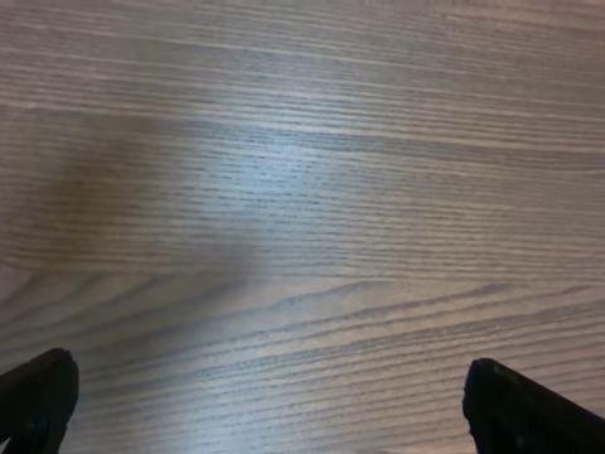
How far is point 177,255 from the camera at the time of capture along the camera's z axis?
238 mm

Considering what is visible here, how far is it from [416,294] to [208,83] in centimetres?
19.1

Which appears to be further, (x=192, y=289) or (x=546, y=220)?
(x=546, y=220)

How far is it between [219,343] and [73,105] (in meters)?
0.161

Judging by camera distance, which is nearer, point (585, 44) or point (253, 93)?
point (253, 93)

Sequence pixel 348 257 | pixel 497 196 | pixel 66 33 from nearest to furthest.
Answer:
pixel 66 33
pixel 348 257
pixel 497 196

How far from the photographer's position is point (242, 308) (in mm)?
252

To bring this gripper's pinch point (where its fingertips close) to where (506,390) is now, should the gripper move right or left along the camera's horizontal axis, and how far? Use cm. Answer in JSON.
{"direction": "right", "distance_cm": 4.8}

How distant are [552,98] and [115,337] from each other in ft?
1.079

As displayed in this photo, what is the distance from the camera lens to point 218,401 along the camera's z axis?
254 millimetres

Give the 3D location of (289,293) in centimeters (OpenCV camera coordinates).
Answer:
(-0.9, 4.2, 25.9)

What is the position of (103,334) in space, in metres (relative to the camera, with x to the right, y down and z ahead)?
(-0.116, 0.063, 0.231)

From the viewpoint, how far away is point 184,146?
232mm

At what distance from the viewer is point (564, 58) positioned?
11.58 inches

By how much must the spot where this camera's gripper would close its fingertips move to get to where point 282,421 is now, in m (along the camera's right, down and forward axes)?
(-0.005, 0.094, 0.173)

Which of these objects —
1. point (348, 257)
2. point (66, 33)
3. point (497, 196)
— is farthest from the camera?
point (497, 196)

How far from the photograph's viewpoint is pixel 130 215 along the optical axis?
0.228 metres

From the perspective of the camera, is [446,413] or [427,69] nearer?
[427,69]

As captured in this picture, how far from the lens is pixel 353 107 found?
10.12 inches

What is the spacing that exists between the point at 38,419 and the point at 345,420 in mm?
238

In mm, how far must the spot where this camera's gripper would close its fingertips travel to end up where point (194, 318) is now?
162

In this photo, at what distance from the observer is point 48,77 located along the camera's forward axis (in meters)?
0.209

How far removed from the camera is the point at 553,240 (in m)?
0.310

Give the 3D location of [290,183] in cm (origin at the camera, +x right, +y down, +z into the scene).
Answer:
(-0.8, -2.7, 25.2)

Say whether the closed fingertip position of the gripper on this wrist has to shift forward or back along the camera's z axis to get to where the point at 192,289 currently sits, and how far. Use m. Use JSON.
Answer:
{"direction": "forward", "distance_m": 0.147}

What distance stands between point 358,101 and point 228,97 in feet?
0.264

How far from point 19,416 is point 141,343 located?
17.5 centimetres
